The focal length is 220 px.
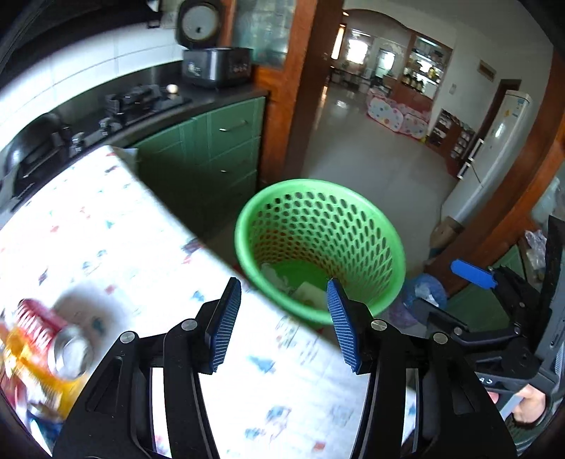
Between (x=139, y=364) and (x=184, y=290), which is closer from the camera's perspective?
(x=139, y=364)

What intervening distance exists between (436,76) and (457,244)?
13.629 feet

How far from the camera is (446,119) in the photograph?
8.835 ft

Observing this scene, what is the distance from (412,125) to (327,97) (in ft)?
5.711

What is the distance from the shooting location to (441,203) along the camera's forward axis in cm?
190.9

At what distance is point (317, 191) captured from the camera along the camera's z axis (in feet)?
1.364

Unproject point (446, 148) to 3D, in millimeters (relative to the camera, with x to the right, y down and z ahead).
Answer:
(2902, -1426, 2927)

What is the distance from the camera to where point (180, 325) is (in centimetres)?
7.6

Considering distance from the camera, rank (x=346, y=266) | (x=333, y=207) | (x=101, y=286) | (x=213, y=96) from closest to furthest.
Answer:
(x=101, y=286) < (x=333, y=207) < (x=346, y=266) < (x=213, y=96)

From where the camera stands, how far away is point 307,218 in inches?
18.15

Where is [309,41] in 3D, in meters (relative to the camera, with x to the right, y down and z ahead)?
(0.105, -0.770, 0.651)

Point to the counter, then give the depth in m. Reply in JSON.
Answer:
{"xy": [105, 230], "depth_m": 0.243}

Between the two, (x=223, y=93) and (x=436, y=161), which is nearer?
(x=223, y=93)

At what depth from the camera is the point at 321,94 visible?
1.024 metres

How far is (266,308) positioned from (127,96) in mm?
867

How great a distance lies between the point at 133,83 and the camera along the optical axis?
68.2 cm

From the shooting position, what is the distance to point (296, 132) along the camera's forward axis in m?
1.055

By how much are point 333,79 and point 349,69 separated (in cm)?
55.1
